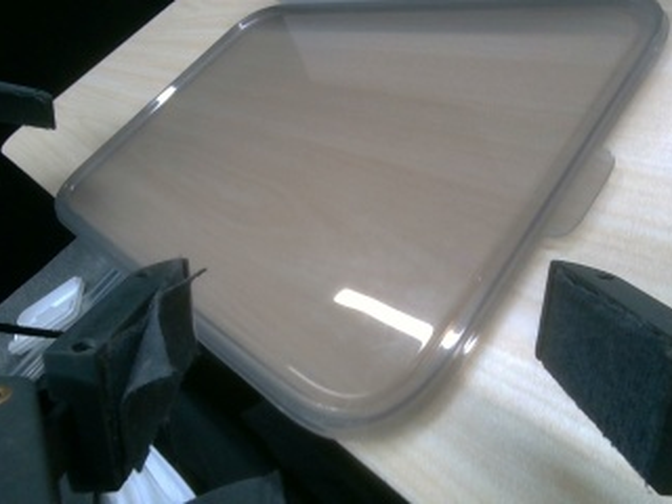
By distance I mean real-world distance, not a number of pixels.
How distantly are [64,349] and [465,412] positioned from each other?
0.375ft

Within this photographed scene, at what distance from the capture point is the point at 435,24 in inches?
10.32

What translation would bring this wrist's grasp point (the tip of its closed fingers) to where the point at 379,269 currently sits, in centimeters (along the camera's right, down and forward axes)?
(1.1, 0.1, 6.8)

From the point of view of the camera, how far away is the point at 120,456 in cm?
6.7

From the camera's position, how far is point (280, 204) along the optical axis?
0.226 meters

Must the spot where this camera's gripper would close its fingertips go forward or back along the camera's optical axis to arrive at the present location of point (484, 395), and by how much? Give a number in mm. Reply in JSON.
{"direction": "forward", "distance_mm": 27}

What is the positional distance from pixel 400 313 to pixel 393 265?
0.071ft

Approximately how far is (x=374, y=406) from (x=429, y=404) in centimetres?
1.8

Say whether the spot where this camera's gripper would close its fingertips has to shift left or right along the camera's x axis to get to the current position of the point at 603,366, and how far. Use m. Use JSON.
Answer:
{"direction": "right", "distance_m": 0.041}

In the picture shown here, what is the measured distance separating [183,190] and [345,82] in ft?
0.371

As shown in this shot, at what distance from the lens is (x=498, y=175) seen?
0.604 ft

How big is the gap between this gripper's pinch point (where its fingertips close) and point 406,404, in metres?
0.057

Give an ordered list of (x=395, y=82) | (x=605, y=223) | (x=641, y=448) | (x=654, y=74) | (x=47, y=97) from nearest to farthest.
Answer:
1. (x=641, y=448)
2. (x=605, y=223)
3. (x=654, y=74)
4. (x=395, y=82)
5. (x=47, y=97)

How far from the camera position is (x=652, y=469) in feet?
0.232

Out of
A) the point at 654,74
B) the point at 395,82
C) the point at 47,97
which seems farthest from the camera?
the point at 47,97

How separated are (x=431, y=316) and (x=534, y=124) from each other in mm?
95

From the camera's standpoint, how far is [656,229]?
0.148 metres

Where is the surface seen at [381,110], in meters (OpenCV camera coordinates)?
(0.023, -0.073, 0.237)

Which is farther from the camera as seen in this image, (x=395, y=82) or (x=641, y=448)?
(x=395, y=82)

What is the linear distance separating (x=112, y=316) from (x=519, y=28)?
0.238m

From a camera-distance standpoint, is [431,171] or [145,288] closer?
[145,288]

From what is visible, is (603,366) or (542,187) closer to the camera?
(603,366)

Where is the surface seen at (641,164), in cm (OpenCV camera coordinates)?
(10.7, -3.1, 16.3)

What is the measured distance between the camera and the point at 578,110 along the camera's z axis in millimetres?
188

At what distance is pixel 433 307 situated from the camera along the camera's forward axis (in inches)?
6.39

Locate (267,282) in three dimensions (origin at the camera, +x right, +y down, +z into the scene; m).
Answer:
(-0.030, 0.013, 0.199)

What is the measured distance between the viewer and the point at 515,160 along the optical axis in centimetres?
18.5
